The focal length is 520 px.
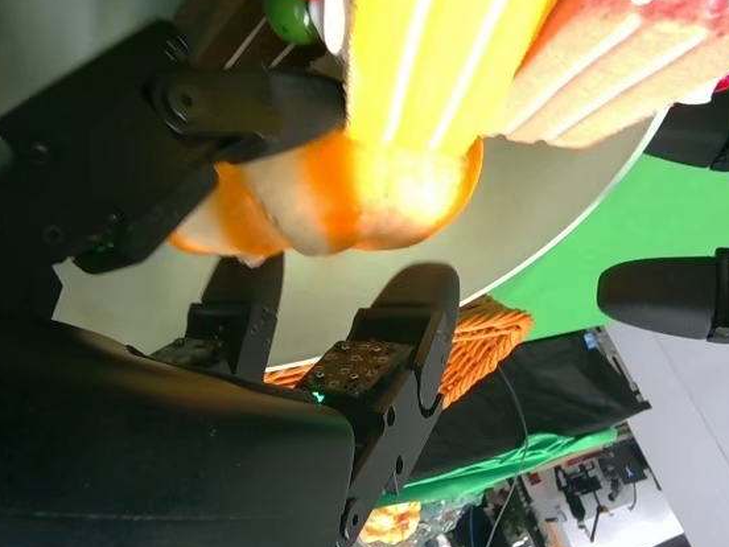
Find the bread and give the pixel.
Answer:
(341, 197)

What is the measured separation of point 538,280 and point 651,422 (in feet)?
7.791

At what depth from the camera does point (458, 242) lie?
238 mm

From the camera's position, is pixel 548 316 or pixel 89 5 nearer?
pixel 89 5

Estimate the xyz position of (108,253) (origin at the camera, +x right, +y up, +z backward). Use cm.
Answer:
(-3.4, 0.3, -6.9)

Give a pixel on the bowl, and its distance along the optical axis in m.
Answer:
[539, 223], 0.206 m

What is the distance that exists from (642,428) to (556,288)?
236.1cm

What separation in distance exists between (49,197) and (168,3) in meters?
0.133

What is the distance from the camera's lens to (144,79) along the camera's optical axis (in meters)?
0.071

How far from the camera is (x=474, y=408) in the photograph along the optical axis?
97.6 cm

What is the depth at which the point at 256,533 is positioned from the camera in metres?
0.062

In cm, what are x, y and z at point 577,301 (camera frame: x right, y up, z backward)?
(25.5, -3.4, -60.5)

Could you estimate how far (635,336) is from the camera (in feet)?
8.228

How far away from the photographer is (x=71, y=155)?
0.210ft

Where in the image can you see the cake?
(592, 68)

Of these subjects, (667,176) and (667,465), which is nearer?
(667,176)

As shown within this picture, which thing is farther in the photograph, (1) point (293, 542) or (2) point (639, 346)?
(2) point (639, 346)

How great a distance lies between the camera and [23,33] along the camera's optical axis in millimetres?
162

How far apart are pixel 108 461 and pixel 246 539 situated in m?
0.021

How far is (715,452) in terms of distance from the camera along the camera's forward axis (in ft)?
7.033
